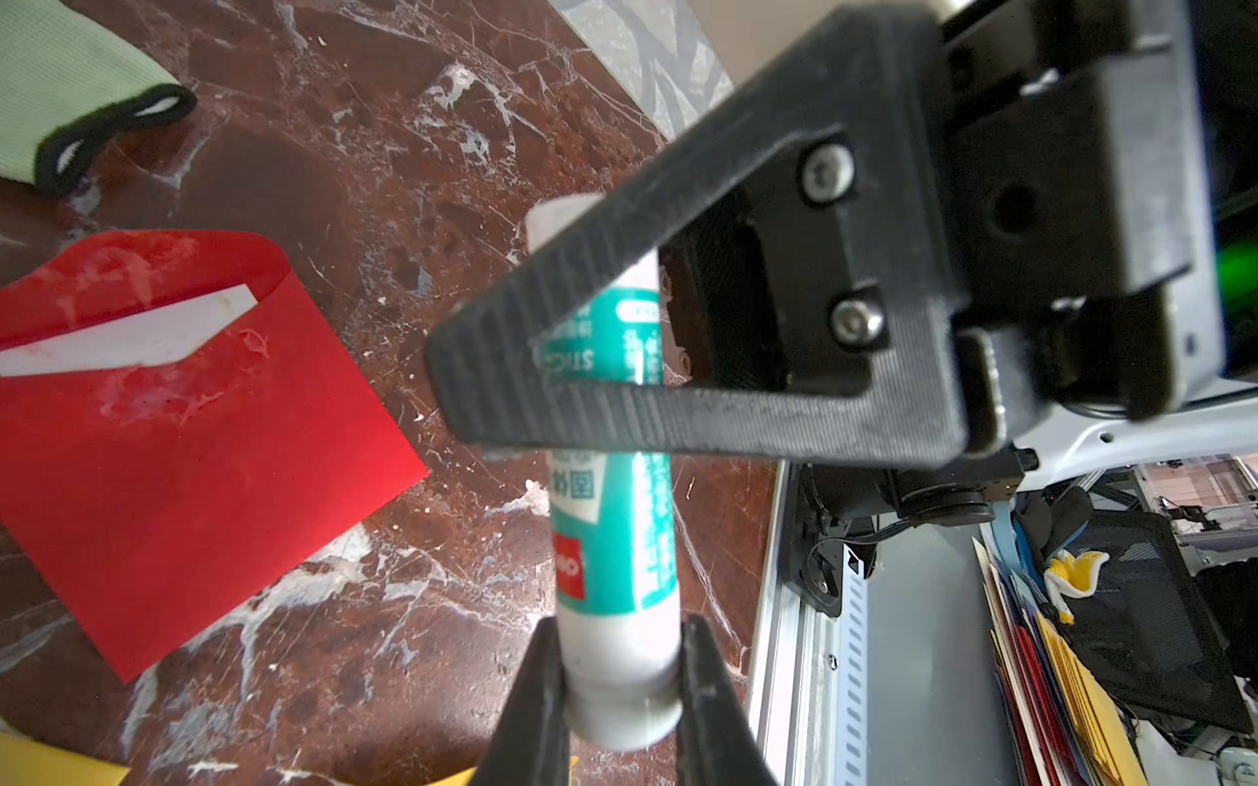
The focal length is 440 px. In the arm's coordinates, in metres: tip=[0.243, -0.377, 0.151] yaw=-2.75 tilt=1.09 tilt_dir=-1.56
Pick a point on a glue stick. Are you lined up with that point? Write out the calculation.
Glue stick: pixel (618, 612)
Where the gripper would land if lowered vertically: (441, 645)
Gap right in the picture ≈ -0.017 m (measured in the arm's xy plane; from this camera angle, the point appears right of the landing spot)
Gap up in the picture ≈ 0.004 m
Picture right, in the arm's axes = (cos(yaw), sin(yaw)) = (cos(-2.75), sin(-2.75)) = (-0.924, -0.382)
Picture up, in the arm's axes = (-sin(yaw), cos(yaw)) = (0.382, -0.924)
Move = gap right · picture right + gap up · picture up = -0.017 · (-0.924, -0.382) + 0.004 · (0.382, -0.924) = (0.017, 0.003) m
New position = tip + move = (0.243, -0.377) + (0.017, 0.003) = (0.260, -0.374) m
Distance to move = √(0.017² + 0.003²) = 0.017 m
Lined up (within 0.02 m)? 0.017 < 0.02, so yes
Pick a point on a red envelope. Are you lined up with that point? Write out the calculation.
Red envelope: pixel (181, 476)
Where the gripper would land if lowered vertically: (441, 645)
Gap right in the picture ≈ -0.105 m
Gap up in the picture ≈ 0.051 m
Picture right, in the arm's axes = (cos(yaw), sin(yaw)) = (cos(-2.75), sin(-2.75)) = (-0.924, -0.382)
Picture up, in the arm's axes = (-sin(yaw), cos(yaw)) = (0.382, -0.924)
Move = gap right · picture right + gap up · picture up = -0.105 · (-0.924, -0.382) + 0.051 · (0.382, -0.924) = (0.117, -0.007) m
New position = tip + move = (0.243, -0.377) + (0.117, -0.007) = (0.360, -0.384) m
Distance to move = √(0.117² + (-0.007)²) = 0.117 m
Lined up (within 0.02 m)? 0.117 ≥ 0.02, so no
